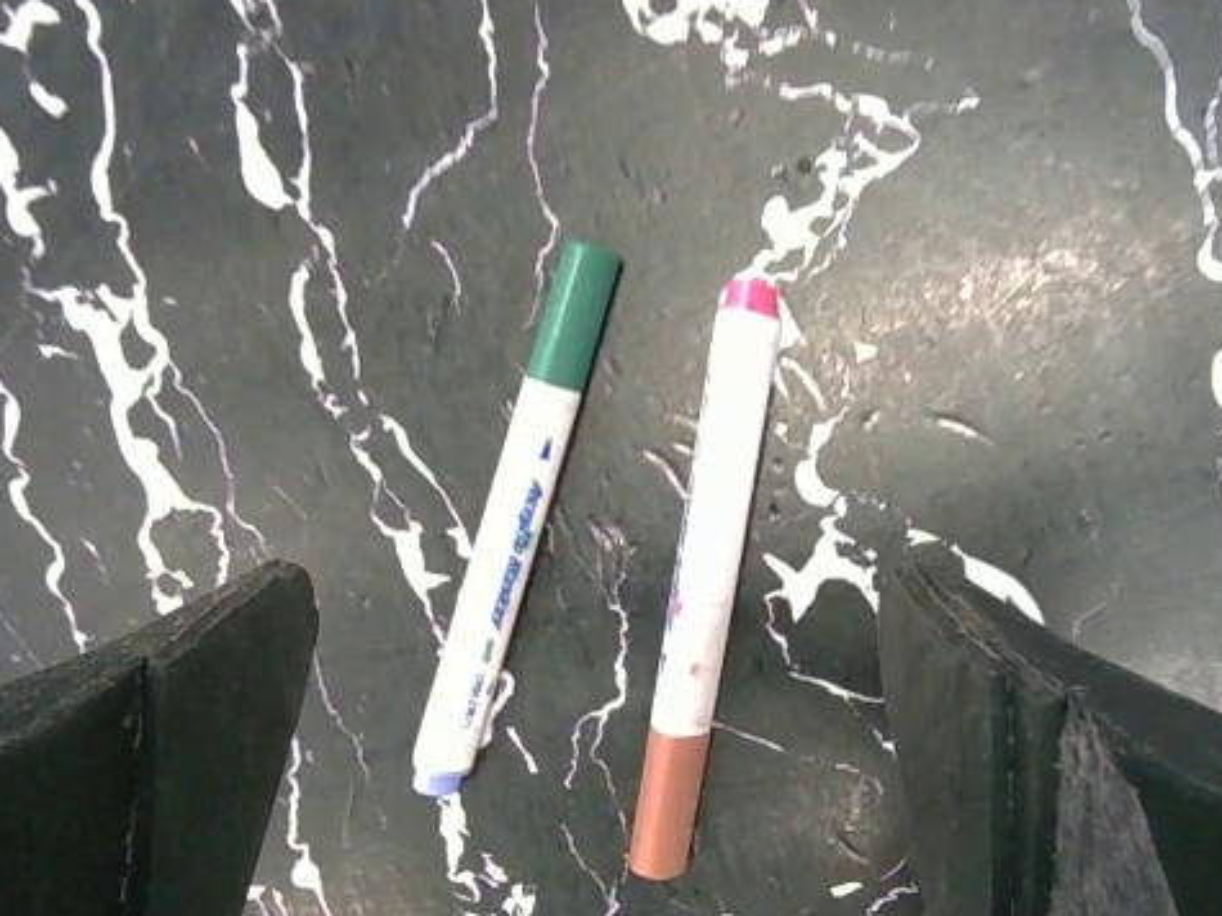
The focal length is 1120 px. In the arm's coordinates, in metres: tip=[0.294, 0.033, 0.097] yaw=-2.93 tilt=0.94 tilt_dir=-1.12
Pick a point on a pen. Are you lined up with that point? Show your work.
Pen: at (490, 593)
Going straight down, the gripper lands at: (720, 550)
Error right in the image ≈ -0.050 m
Error up in the image ≈ -0.010 m
Image right, in the arm's axes = (cos(yaw), sin(yaw)) = (cos(-2.93), sin(-2.93)) = (-0.978, -0.210)
Image up, in the arm's axes = (-sin(yaw), cos(yaw)) = (0.210, -0.978)
Move = error right · image right + error up · image up = -0.050 · (-0.978, -0.210) + (-0.010) · (0.210, -0.978) = (0.047, 0.020) m
New position = tip + move = (0.294, 0.033) + (0.047, 0.020) = (0.341, 0.053) m
Distance to move = √(0.047² + 0.020²) = 0.051 m
Lined up (within 0.02 m)? 0.051 ≥ 0.02, so no
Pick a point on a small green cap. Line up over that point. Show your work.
Small green cap: at (587, 266)
Going straight down, the gripper lands at: (720, 550)
Error right in the image ≈ -0.027 m
Error up in the image ≈ 0.058 m
Image right, in the arm's axes = (cos(yaw), sin(yaw)) = (cos(-2.93), sin(-2.93)) = (-0.978, -0.210)
Image up, in the arm's axes = (-sin(yaw), cos(yaw)) = (0.210, -0.978)
Move = error right · image right + error up · image up = -0.027 · (-0.978, -0.210) + 0.058 · (0.210, -0.978) = (0.039, -0.051) m
New position = tip + move = (0.294, 0.033) + (0.039, -0.051) = (0.333, -0.018) m
Distance to move = √(0.039² + (-0.051)²) = 0.064 m
Lined up to begin with (within 0.02 m)? 0.064 ≥ 0.02, so no
